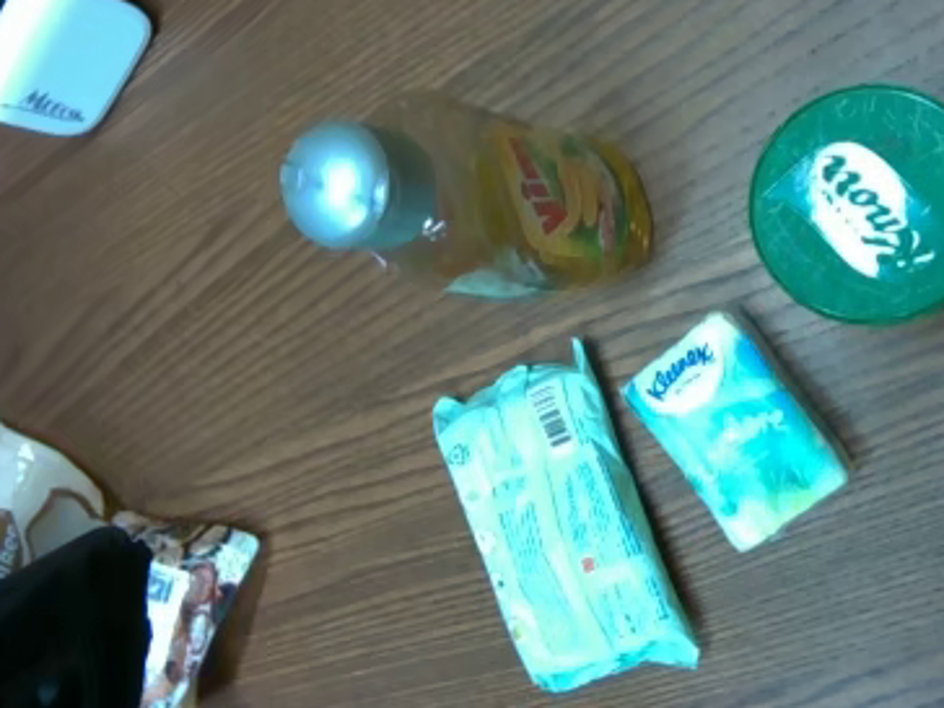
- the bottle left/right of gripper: Left
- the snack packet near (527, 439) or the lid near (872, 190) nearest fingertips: The lid
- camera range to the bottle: 23.4 cm
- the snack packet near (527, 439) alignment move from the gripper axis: 2.7 cm left / 13.0 cm down
